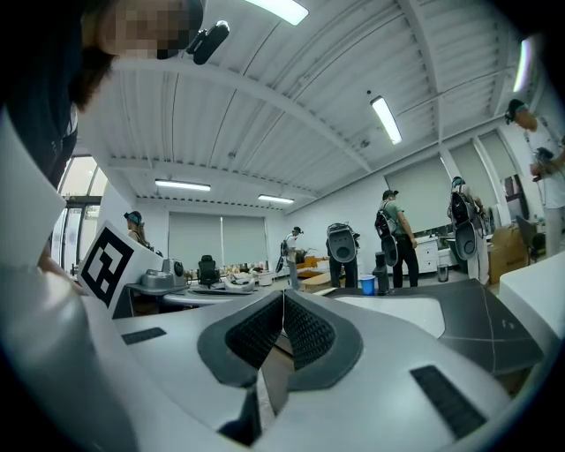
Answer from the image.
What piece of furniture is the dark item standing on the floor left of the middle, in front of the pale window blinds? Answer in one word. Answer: Chair
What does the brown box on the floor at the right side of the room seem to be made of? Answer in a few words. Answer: Cardboard
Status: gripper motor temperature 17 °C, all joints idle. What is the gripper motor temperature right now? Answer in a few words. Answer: 17 °C
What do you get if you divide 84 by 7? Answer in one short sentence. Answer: 84 divided by 7 is 12.
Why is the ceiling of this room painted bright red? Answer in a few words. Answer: It isn't red; it's whitish-grey.
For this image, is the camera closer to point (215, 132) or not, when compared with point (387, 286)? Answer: no
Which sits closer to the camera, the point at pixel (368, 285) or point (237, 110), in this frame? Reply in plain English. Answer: Pretty sure it's the point at pixel (368, 285).
